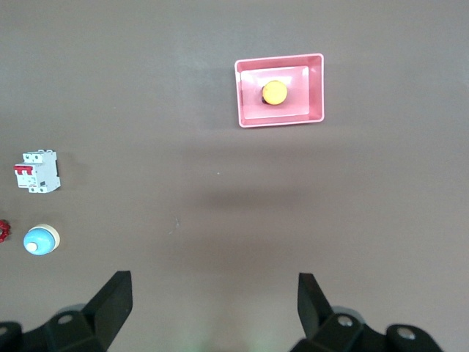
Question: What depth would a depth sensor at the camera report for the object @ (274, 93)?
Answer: 45.5 cm

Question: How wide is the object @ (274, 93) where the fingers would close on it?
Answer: 4.1 cm

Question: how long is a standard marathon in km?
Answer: about 42.2 km

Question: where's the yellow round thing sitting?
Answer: in the pink tray

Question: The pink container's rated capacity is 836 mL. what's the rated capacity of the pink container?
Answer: It's rated at 836 mL.

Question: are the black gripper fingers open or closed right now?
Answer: open

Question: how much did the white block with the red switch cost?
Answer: Can't tell its price from the photo.

